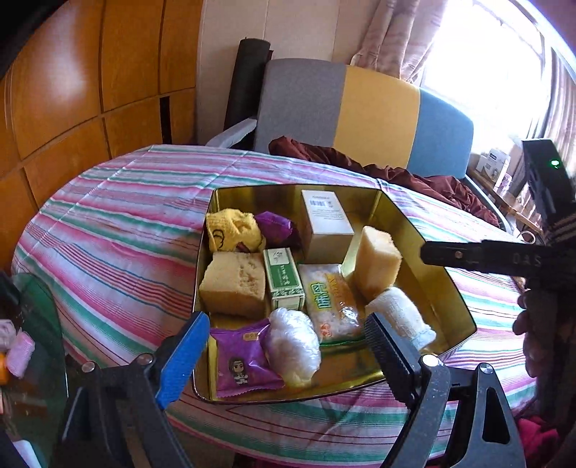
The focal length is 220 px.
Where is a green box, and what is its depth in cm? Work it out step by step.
Position in the image: (283, 279)
Opposite edges: (267, 282), (299, 277)
Span in pixels = sqrt((299 - 267)^2 + (282 - 277)^2) = 32 px
Real span ≈ 3.1 cm
Depth = focal length * real span / span in pixels = 220 * 3.1 / 32 = 21.3 cm
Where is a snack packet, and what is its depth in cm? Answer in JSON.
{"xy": [329, 302], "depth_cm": 20.8}
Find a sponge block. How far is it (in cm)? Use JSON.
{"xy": [234, 284], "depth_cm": 20.1}
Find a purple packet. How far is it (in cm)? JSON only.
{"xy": [241, 364], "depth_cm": 15.2}
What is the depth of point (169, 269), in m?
0.251
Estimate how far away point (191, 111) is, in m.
1.074
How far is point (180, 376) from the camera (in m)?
0.075
